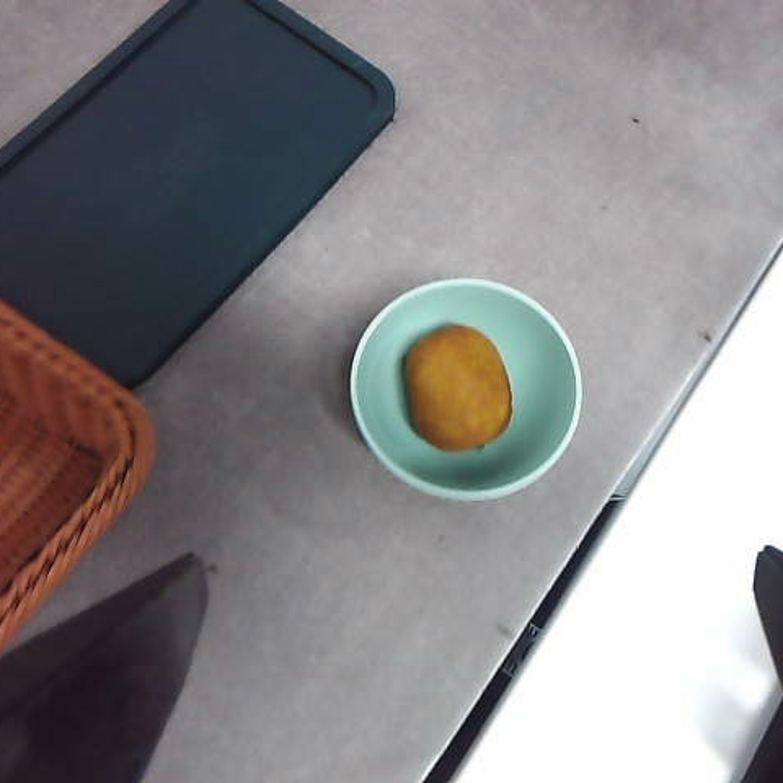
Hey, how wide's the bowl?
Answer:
approximately 4.7 in
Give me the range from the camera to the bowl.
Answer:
approximately 16.3 in
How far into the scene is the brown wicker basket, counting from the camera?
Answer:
approximately 15.6 in
